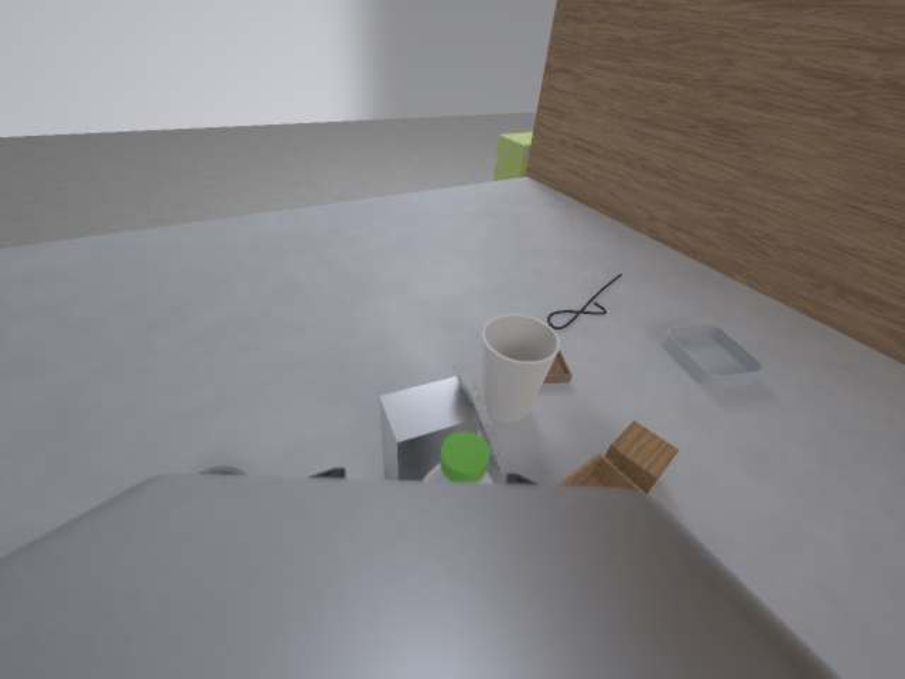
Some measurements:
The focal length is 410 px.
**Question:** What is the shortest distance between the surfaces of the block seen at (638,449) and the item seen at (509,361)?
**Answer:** Approx. 9.3 cm.

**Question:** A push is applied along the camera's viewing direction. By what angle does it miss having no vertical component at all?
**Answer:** Approx. 39°.

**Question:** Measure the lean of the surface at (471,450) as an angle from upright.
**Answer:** Approx. 90°.

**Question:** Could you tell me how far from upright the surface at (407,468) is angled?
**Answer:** Approx. 0°.

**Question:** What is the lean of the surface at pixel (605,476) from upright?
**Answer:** Approx. 1°.

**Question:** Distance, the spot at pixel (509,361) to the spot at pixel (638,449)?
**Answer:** Approx. 15.6 cm.

